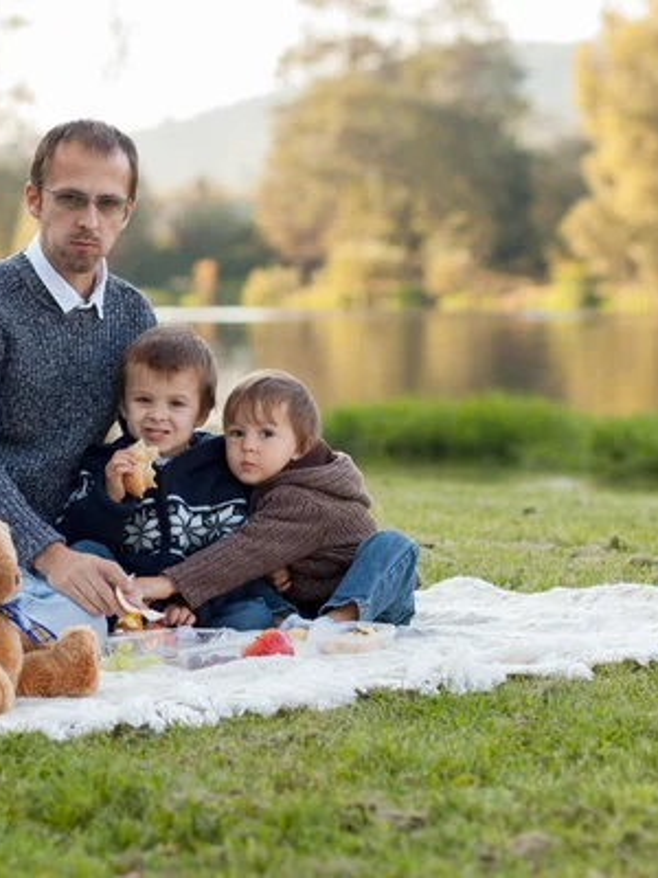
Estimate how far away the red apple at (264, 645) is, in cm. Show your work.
Opposite edges: (241, 652), (294, 650)
Physical size ≈ 14.9 cm
Apparent size = √((294 − 241)² + (652 − 650)²) = 53 px
Focal length ≈ 1400 px
Depth = focal length × physical size ÷ apparent size = 1400 × 14.9 ÷ 53 = 393.6 cm
